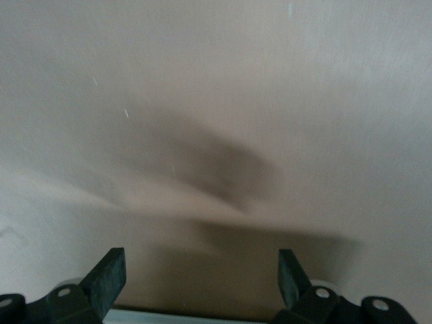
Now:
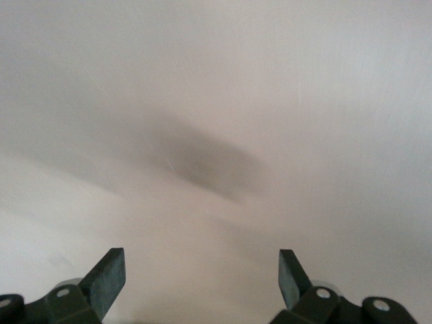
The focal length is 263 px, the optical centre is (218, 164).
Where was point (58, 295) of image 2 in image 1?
on the gripper
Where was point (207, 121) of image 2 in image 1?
[166, 52]
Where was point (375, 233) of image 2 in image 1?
[376, 201]
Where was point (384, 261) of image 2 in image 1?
[383, 234]
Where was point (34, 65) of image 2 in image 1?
out of view
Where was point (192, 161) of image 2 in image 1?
[149, 108]
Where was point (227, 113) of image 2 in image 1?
[191, 39]
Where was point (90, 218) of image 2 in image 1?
[32, 183]
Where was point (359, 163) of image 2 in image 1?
[362, 111]
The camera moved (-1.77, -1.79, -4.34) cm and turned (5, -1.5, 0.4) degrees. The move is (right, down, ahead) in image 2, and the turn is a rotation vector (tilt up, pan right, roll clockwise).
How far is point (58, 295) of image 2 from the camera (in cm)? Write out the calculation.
In image 1: it moves with the camera, so can't triangulate
Estimated depth ≈ 10.2 cm
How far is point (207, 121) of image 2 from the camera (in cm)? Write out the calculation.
In image 1: (166, 52)
Lens distortion: small
With the camera's turn undone = (166, 52) rotated by (-5, 1.5, -0.4) degrees = (174, 79)
Disparity in y = 79 - 121 = -42 px
Pixels from centre = 79 - 164 = -85 px
Depth = (focal length * move down - pixels from centre * move ahead) / disparity = (263 * (-1.79) - (-85) * (-4.34)) / (-42) = (-470.77 - 368.9) / (-42) = -839.67 / (-42) = 20.0 cm
